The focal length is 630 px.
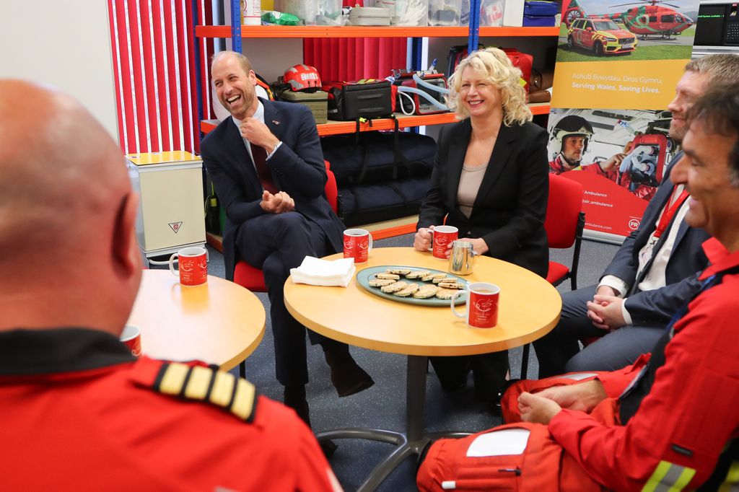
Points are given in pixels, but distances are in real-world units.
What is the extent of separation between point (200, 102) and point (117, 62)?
22.5 inches

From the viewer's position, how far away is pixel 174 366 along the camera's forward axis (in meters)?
0.59

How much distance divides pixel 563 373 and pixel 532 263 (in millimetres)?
508

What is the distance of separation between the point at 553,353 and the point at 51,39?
2857mm

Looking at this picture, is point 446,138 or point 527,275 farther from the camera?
point 446,138

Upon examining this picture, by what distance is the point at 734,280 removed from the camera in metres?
1.08

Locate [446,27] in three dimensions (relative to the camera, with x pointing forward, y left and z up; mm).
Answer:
(4285, -521, 1484)

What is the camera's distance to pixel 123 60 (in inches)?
155

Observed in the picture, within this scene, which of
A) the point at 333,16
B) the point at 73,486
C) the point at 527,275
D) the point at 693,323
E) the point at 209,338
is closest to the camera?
the point at 73,486

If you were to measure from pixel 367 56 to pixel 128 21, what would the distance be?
71.2 inches

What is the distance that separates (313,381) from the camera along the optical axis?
2635 mm

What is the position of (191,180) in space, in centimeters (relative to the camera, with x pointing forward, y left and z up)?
(370, 104, 38)

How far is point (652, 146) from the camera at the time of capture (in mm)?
4145

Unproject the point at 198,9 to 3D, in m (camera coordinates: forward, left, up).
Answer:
(4.11, 1.11, 1.54)

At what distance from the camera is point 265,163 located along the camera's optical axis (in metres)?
2.71

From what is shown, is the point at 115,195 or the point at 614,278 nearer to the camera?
the point at 115,195

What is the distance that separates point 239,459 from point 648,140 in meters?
4.19

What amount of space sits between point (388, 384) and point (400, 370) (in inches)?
5.1

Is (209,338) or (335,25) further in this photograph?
(335,25)

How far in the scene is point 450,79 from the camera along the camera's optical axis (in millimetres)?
2752

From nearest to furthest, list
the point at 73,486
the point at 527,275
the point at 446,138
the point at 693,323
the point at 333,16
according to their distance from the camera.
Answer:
the point at 73,486
the point at 693,323
the point at 527,275
the point at 446,138
the point at 333,16

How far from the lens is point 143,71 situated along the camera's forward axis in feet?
13.2

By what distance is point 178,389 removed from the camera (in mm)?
569
